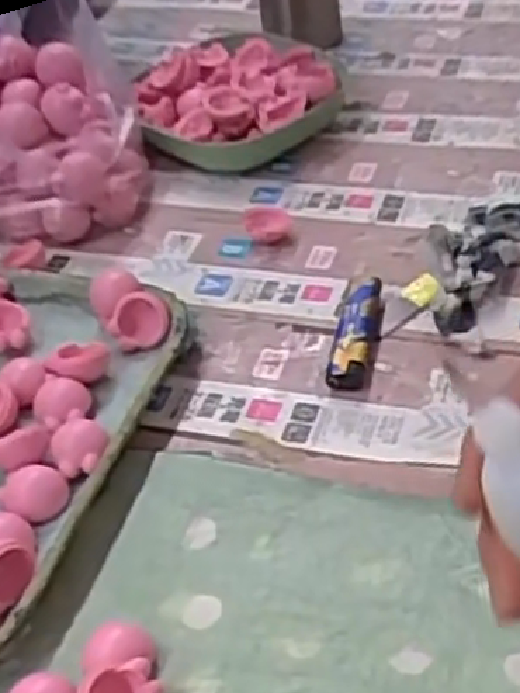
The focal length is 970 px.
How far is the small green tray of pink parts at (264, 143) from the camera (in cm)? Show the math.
Opposite edges: (142, 119), (334, 119)
True span ≈ 12.4 cm
Span in pixels = 334 - 142 = 192 px
Distance from the camera = focal length · true span / span in pixels = 970 · 12.4 / 192 = 62.6 cm
